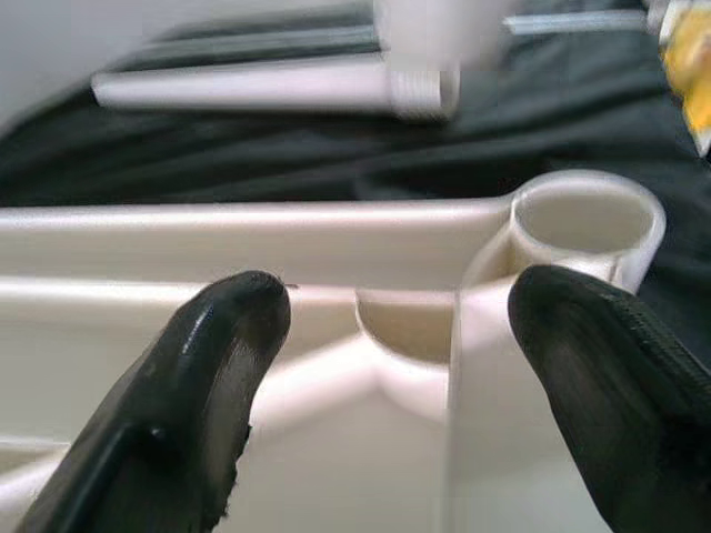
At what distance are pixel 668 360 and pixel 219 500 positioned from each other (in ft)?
0.222

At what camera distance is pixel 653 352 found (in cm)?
6.3

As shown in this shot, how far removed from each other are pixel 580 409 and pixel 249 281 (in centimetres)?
6.4

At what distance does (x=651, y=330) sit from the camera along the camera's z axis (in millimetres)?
66

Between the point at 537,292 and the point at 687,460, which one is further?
the point at 537,292

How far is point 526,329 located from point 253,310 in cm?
5.6

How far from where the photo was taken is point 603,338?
0.226 feet

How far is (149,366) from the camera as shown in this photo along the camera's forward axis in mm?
62

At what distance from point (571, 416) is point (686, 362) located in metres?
0.022

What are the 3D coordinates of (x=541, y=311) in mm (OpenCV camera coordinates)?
(35, 9, 87)

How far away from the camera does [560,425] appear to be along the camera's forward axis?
0.081m

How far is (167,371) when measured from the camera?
61 mm

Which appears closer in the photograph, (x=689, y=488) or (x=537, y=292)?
(x=689, y=488)

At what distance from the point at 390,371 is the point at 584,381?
0.104 meters

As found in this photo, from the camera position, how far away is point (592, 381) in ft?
0.233

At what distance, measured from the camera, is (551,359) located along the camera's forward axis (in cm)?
8.4

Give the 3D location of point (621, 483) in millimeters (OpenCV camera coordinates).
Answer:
(38, 31, 65)

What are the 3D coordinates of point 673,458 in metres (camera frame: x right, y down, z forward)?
(0.040, 0.024, 0.057)

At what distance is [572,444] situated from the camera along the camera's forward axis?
0.076 meters
